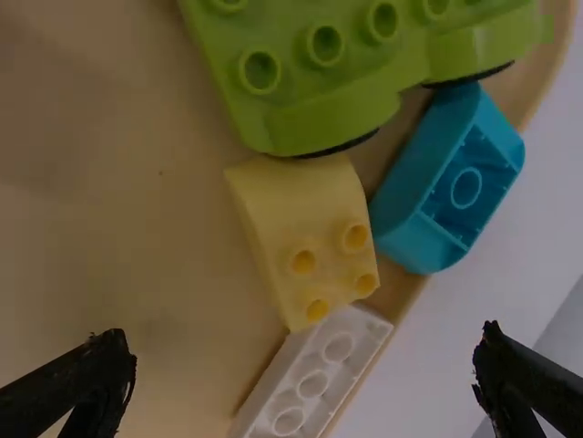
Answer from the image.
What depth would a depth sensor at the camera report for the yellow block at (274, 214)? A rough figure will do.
91 millimeters.
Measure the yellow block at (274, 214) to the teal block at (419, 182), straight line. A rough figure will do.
46 millimeters.
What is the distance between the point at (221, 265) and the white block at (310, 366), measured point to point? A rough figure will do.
48 millimeters.
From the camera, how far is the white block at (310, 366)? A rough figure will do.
122 millimeters.
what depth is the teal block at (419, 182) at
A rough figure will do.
106 millimeters.
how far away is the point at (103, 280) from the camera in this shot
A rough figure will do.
96 millimeters.
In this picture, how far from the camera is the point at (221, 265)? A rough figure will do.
109 millimeters.
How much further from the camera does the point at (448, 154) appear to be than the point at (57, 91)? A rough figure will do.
23 millimeters.
